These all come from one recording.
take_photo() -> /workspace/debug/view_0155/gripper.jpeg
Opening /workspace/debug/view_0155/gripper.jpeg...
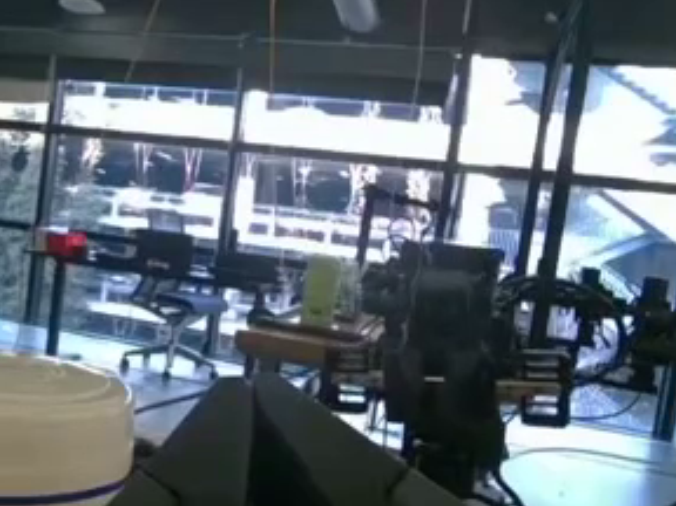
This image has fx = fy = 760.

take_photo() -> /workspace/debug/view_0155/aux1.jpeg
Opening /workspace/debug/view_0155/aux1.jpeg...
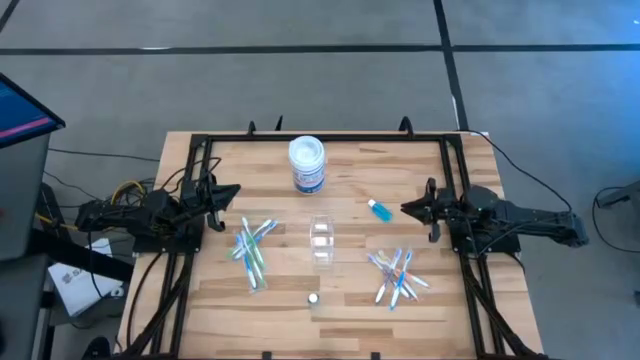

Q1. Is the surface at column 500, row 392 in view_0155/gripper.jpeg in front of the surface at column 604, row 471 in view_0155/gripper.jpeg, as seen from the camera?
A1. yes

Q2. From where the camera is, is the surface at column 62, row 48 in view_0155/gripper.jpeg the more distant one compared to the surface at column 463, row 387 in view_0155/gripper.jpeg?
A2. yes

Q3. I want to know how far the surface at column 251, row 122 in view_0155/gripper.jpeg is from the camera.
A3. 4.8 meters.

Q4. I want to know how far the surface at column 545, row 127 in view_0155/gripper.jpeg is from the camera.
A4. Its depth is about 4.6 meters.

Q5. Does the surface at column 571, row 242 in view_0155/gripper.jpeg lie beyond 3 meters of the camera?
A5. yes

